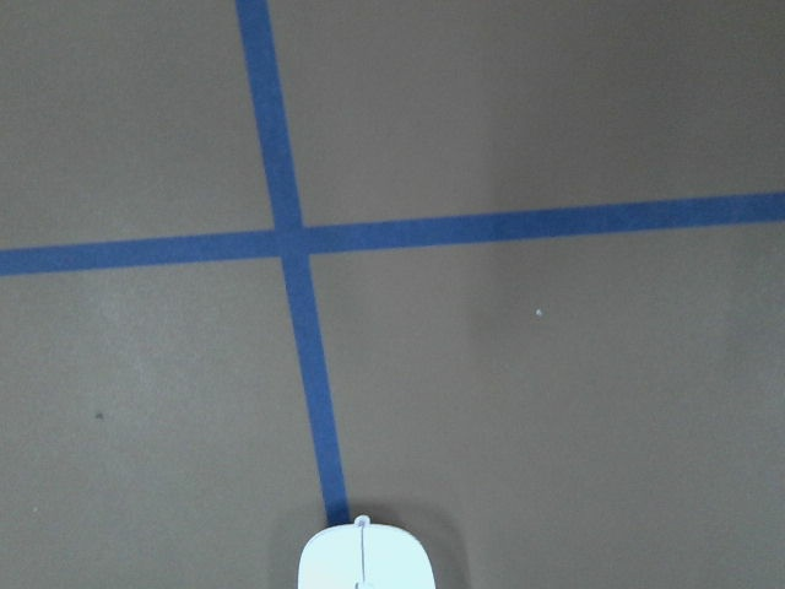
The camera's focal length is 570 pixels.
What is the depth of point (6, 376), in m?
0.23
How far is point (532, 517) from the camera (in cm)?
23.3
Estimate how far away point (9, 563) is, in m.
0.26
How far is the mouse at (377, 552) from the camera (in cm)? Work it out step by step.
True span ≈ 5.0 cm
Opposite edges: (302, 552), (426, 552)
Span in the image = 426 - 302 = 124 px
Distance from the camera = focal length · true span / span in the image = 570 · 5.0 / 124 = 23.0 cm
